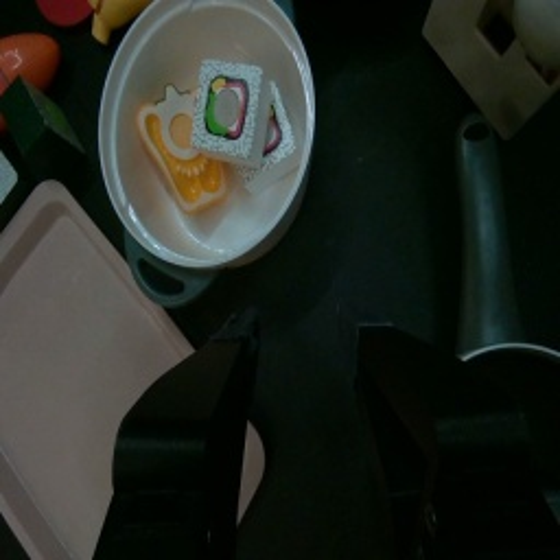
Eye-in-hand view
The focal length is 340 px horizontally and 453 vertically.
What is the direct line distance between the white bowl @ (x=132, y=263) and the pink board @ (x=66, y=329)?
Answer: 10.9 centimetres
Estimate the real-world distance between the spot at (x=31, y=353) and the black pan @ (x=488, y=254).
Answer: 32.6 centimetres
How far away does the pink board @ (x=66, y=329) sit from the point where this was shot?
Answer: 26.4 centimetres
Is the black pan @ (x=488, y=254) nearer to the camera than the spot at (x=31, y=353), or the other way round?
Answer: The black pan @ (x=488, y=254)
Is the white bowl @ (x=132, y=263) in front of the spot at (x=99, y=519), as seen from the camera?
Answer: Yes
